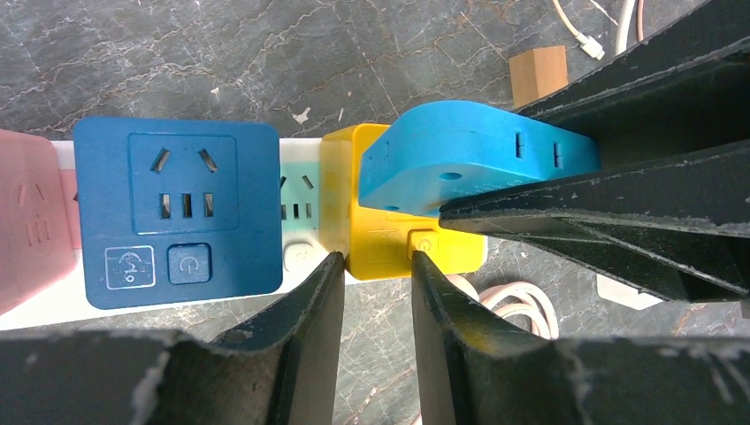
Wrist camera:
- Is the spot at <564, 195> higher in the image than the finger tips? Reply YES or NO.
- YES
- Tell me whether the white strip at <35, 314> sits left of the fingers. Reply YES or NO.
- YES
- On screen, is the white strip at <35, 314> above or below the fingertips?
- below
